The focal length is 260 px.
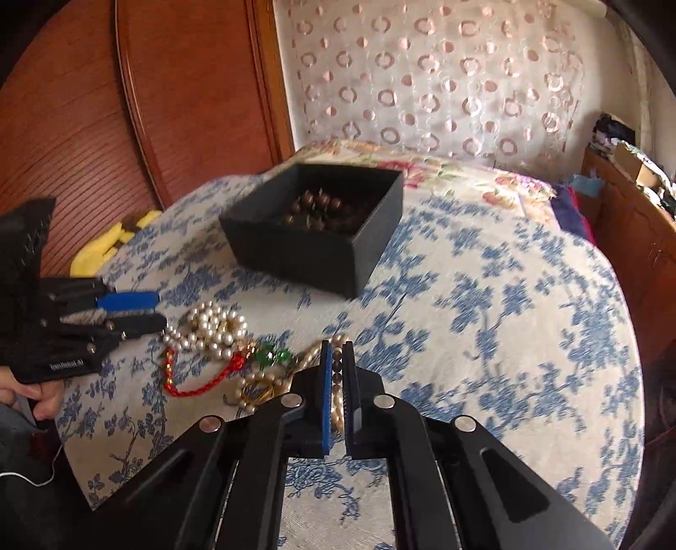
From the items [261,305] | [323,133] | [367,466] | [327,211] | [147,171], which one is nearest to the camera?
[367,466]

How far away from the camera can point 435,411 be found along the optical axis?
13.0cm

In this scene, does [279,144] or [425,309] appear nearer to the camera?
[425,309]

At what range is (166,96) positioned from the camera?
60.7 centimetres

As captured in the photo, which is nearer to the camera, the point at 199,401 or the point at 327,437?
the point at 327,437

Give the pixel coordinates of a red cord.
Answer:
(195,391)

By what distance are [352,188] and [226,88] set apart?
3.555 feet

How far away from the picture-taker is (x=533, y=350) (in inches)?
5.65

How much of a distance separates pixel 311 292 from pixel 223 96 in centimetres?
115.2

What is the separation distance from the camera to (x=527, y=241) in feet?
0.739

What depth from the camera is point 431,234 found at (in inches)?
9.66

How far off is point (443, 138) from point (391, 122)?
1.373 ft

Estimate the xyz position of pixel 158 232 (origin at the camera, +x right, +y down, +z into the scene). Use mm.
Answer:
(-278, -82, 331)

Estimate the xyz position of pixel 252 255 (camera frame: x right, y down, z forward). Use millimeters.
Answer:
(-73, -26, 218)

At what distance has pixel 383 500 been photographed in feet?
0.323

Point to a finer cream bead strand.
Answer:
(336, 406)

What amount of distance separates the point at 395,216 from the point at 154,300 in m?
0.234

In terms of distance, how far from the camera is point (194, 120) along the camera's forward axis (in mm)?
772

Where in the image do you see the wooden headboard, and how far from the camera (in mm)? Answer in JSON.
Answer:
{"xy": [190, 93], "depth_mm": 693}

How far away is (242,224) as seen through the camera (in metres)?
0.194
